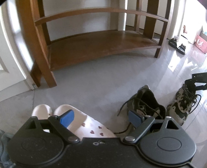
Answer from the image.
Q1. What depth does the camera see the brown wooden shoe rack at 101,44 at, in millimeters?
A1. About 428 mm.

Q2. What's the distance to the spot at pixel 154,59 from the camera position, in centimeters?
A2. Close to 53.2 cm.

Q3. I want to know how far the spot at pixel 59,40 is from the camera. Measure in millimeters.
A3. The spot at pixel 59,40 sits about 520 mm away.

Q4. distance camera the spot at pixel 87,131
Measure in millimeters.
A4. Estimated at 199 mm.

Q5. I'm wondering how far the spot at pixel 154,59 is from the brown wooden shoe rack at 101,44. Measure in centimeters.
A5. approx 35.8 cm

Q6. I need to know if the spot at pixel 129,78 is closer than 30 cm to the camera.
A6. no

